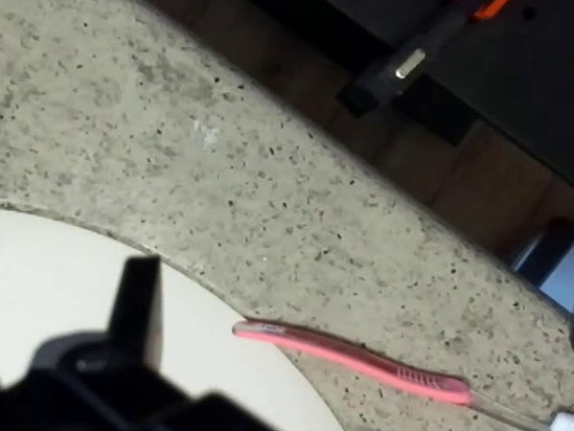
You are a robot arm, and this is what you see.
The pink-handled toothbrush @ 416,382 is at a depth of 402 millimeters.
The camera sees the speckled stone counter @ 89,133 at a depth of 375 millimeters.
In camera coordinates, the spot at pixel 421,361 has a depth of 407 millimeters.
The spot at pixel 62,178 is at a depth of 377 millimeters.
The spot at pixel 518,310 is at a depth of 408 millimeters.
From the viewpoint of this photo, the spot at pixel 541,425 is 417 millimeters away.
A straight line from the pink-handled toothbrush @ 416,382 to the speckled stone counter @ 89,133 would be 209 millimeters long.
